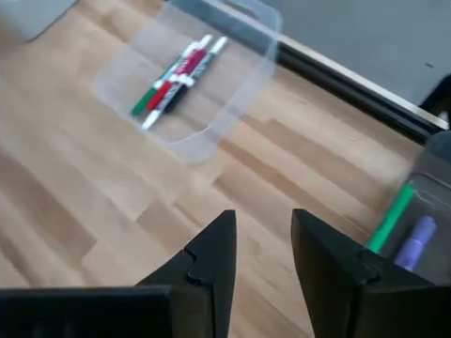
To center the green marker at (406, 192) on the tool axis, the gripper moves 6.5 inches right and 3.1 inches down.
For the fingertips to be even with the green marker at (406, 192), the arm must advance 7.6 inches.
